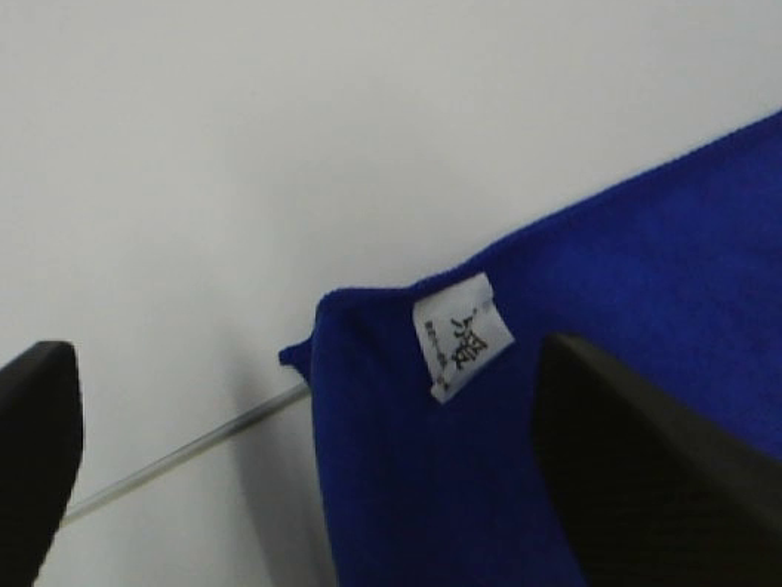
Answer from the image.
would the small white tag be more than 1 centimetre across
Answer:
Yes.
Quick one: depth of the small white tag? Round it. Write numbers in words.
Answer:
Twenty-one centimetres.
